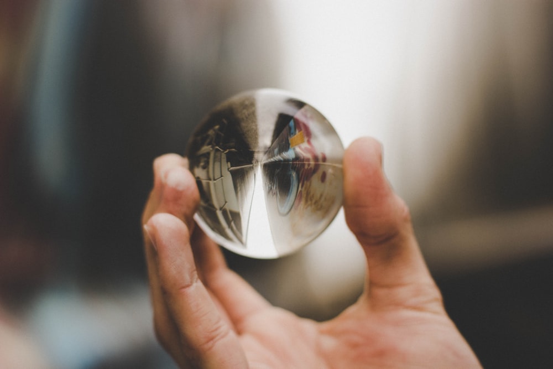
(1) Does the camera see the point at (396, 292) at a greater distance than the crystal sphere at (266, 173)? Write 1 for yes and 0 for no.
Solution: 1
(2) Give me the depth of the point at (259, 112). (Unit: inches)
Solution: about 7 in
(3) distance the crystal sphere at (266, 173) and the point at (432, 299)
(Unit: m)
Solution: about 0.09 m
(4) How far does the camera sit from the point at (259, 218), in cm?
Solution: about 18 cm
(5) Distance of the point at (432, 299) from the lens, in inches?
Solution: about 8 in
